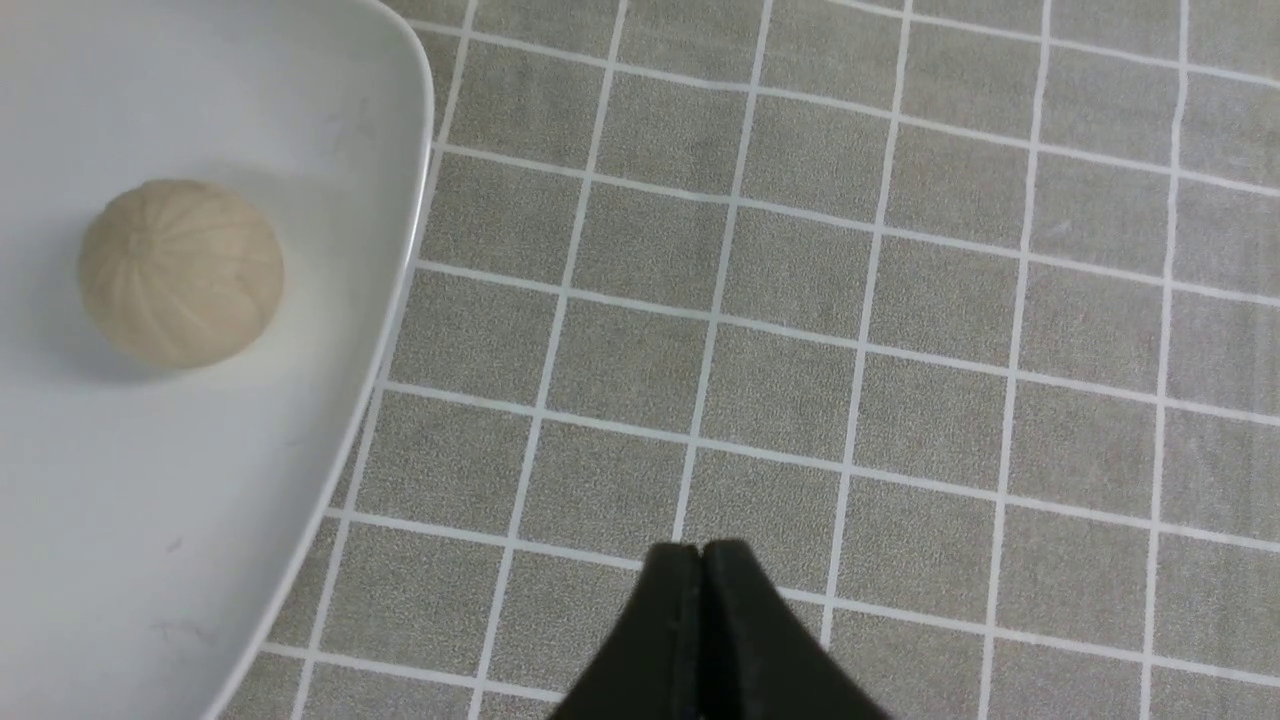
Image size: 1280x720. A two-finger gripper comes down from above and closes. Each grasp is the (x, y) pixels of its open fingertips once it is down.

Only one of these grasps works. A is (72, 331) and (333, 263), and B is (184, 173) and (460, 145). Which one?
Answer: A

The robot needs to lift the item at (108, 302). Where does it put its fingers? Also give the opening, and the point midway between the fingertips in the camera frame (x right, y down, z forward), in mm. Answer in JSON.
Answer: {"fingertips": [[109, 387], [292, 194]], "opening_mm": 75, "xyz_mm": [-133, -26, 266]}

